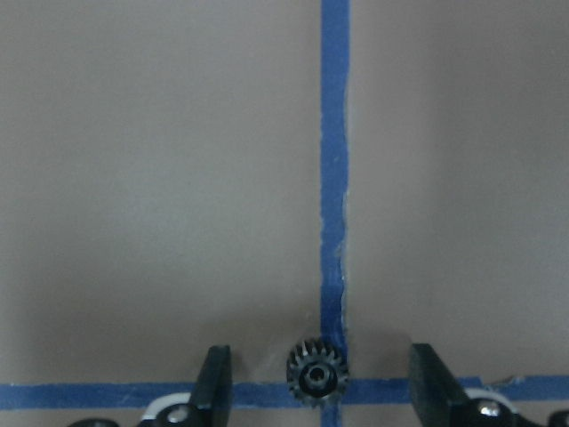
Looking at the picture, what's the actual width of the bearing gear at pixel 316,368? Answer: Roughly 2.2 cm
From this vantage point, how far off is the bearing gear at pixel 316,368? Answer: Roughly 15.4 cm
